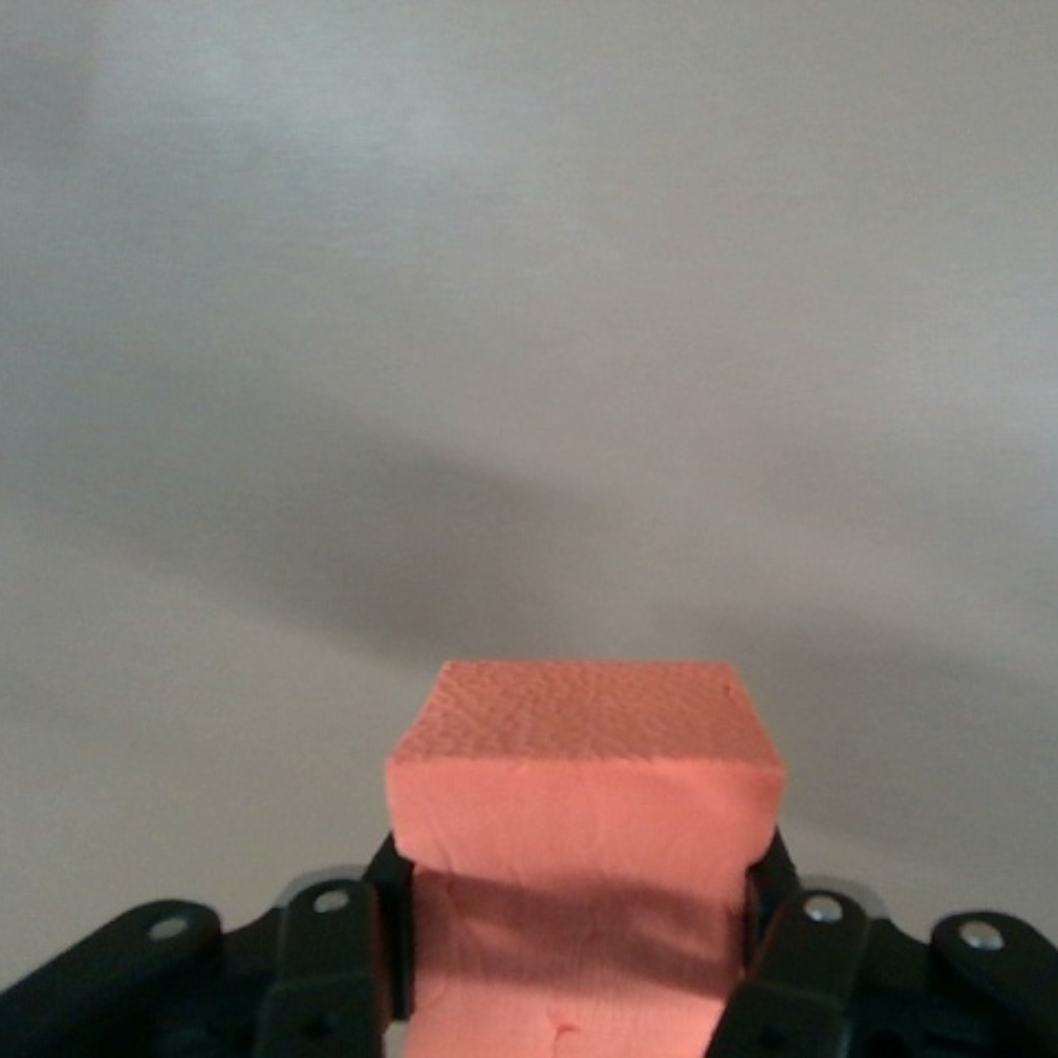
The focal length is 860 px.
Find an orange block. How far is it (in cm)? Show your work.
Location: (583, 805)
Opposite edges: (415, 859), (754, 859)
Size in the image = 754 - 415 = 339 px
True size ≈ 5.2 cm
Depth = focal length * true size / size in the image = 860 * 5.2 / 339 = 13.2 cm
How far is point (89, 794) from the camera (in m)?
0.332
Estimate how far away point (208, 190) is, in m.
0.271
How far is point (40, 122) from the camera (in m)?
0.270
